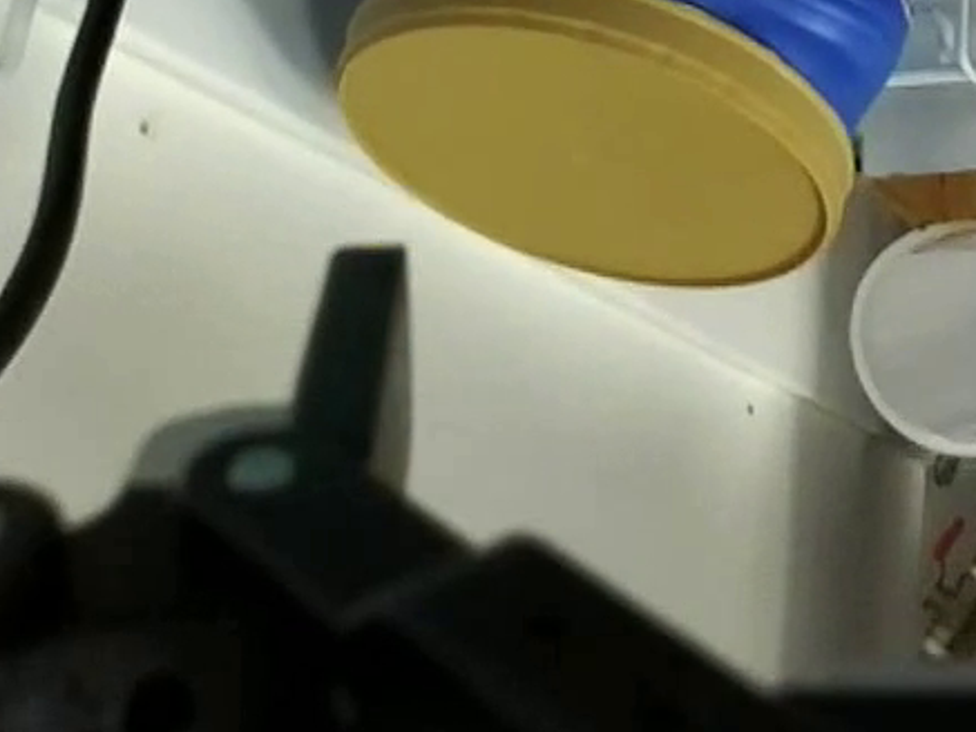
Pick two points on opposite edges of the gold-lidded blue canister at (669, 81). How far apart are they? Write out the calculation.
Physical size ~ 14.7 cm
Endpoints: (349, 27), (868, 115)
Size in the image = sqrt((868 - 349)**2 + (115 - 27)**2) = 526 px
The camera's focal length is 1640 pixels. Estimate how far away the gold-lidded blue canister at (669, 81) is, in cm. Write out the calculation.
Distance = focal length * physical size / size in the image = 1640 * 14.7 / 526 = 45.8 cm
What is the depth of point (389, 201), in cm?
58.2
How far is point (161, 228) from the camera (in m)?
0.485
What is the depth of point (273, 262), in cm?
52.9
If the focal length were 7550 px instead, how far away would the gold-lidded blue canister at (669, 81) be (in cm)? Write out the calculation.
Distance = focal length * physical size / size in the image = 7550 * 14.7 / 526 = 211.0 cm
